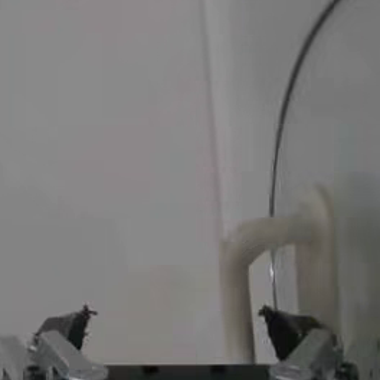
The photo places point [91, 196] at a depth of 51.8 cm.
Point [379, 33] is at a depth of 20.2 cm.
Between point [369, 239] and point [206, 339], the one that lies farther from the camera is point [206, 339].
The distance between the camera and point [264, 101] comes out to 35.0 cm.
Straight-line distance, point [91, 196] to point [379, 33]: 37.4 cm.
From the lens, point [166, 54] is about 52.7 cm away.
